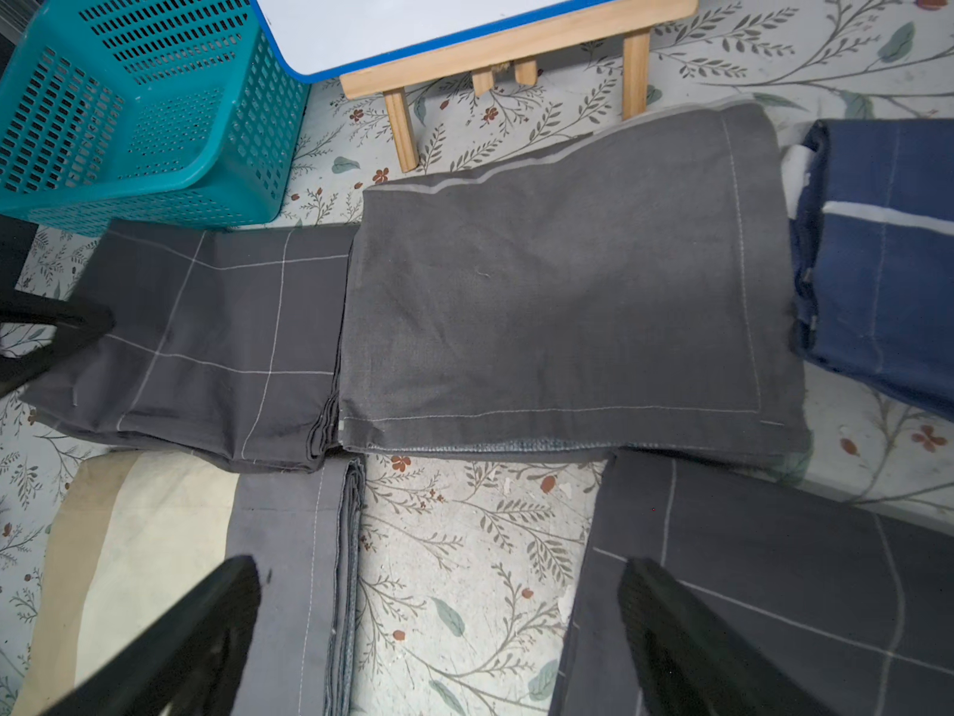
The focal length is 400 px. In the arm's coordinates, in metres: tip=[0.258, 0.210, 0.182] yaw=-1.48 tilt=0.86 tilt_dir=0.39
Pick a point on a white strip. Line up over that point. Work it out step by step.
White strip: pixel (883, 217)
Going straight down, the gripper lands at: (536, 536)
Gap right in the image ≈ 0.202 m
Gap up in the image ≈ 0.157 m
Image right, in the arm's axes = (cos(yaw), sin(yaw)) = (cos(-1.48), sin(-1.48)) = (0.091, -0.996)
Image up, in the arm's axes = (-sin(yaw), cos(yaw)) = (0.996, 0.091)
Move = gap right × image right + gap up × image up = 0.202 × (0.091, -0.996) + 0.157 × (0.996, 0.091) = (0.175, -0.187) m
New position = tip + move = (0.258, 0.210) + (0.175, -0.187) = (0.433, 0.023) m
Distance to move = √(0.175² + (-0.187)²) = 0.256 m
Already lined up (within 0.02 m)? 0.256 ≥ 0.02, so no
